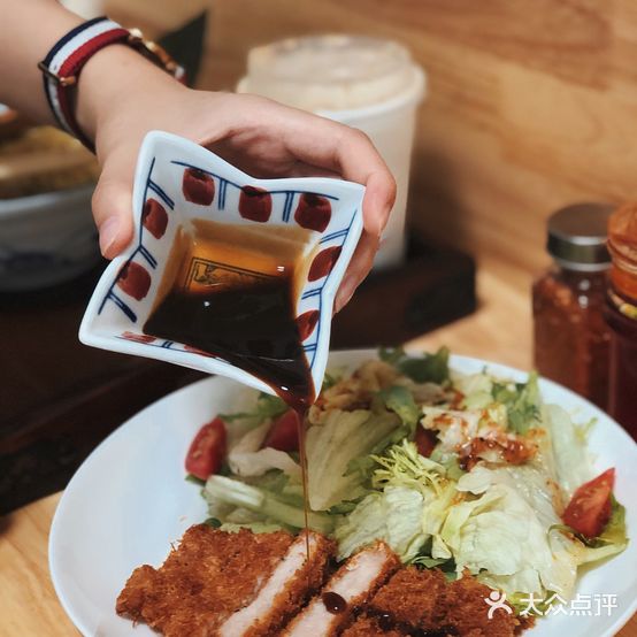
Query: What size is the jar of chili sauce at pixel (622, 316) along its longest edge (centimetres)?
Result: Around 10.8 cm.
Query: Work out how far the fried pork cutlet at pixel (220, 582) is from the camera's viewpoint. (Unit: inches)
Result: Around 25.6 in.
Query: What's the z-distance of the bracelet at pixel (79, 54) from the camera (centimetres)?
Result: Around 69.8 cm.
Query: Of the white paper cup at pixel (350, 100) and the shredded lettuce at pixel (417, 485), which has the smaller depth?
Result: The shredded lettuce.
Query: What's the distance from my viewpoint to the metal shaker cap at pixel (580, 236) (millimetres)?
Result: Around 742 mm.
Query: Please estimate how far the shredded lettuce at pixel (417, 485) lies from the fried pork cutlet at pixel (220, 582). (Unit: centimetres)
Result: Around 9.8 cm.
